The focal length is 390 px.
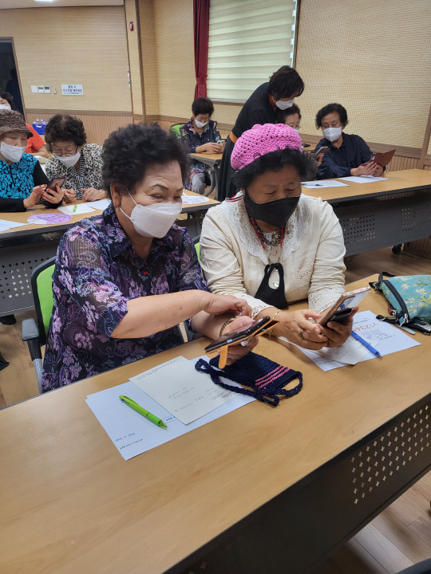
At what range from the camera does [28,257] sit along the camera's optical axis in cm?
243

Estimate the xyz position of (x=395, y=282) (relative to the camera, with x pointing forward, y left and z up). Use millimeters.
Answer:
(1477, -673, 16)

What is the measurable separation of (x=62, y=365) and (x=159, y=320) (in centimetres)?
44

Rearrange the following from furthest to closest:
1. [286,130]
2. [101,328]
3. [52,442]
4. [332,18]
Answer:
[332,18] → [286,130] → [101,328] → [52,442]

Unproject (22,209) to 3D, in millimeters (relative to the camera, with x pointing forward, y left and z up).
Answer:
(2590, 1264, 510)

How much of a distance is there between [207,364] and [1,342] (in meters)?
2.09

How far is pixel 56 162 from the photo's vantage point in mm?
2971

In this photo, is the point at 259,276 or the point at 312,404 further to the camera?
the point at 259,276

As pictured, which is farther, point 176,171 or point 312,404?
point 176,171

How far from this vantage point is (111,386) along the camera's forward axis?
102cm

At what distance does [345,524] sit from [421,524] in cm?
63

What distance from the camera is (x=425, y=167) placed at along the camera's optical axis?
13.2ft

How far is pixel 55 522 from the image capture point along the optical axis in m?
0.67

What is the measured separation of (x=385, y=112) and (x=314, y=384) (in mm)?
4067

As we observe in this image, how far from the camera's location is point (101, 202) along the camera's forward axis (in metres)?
2.82

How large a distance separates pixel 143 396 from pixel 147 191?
583mm

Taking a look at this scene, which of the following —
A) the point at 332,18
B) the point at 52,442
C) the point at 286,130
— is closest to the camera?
the point at 52,442

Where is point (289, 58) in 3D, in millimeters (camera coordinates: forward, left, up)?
(5078, -949, 2941)

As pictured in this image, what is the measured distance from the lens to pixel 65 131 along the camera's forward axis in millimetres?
2721

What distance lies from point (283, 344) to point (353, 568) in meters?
0.81

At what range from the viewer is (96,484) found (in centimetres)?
74

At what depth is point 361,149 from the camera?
3.82 metres

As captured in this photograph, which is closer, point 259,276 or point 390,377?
point 390,377
